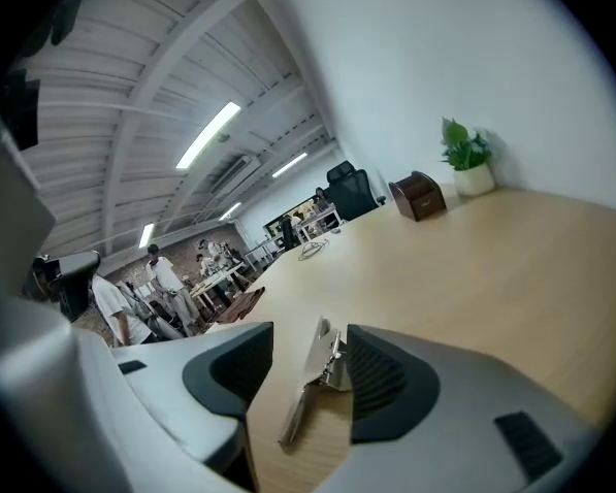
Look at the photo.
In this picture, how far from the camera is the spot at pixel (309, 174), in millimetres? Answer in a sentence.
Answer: The z-distance from the camera to the spot at pixel (309, 174) is 4258 millimetres.
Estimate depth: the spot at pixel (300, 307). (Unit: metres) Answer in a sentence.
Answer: Looking through the camera, the spot at pixel (300, 307) is about 0.343 metres away.
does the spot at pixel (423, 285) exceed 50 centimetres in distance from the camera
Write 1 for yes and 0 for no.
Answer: 0
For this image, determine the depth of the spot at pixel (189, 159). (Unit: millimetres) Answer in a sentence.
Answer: The spot at pixel (189, 159) has a depth from the camera of 1612 millimetres.
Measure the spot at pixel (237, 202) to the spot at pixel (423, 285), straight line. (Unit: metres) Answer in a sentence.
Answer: Measured point to point, the spot at pixel (237, 202) and the spot at pixel (423, 285) are 5.161 metres apart.
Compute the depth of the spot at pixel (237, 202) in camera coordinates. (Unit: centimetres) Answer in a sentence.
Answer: In this image, the depth of the spot at pixel (237, 202) is roughly 455.6 centimetres.
